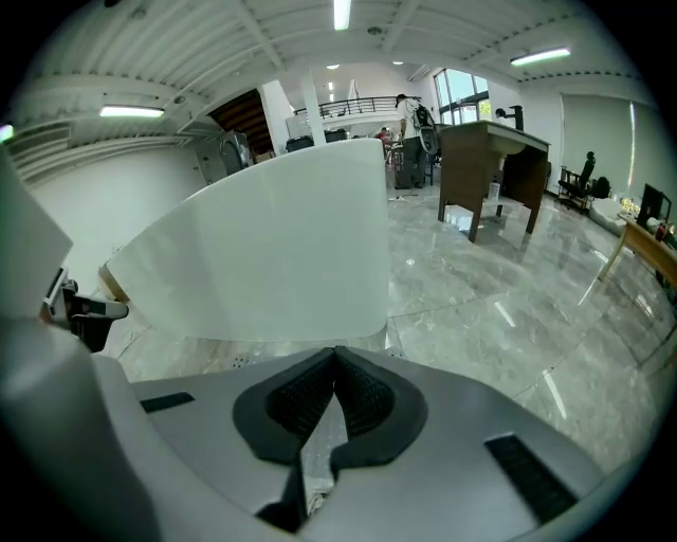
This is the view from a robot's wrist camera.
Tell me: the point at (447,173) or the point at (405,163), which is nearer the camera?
The point at (447,173)
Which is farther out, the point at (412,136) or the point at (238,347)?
The point at (412,136)
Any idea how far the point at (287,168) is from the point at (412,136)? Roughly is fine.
9 ft
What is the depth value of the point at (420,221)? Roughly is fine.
4 ft
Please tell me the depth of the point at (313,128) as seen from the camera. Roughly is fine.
7 ft
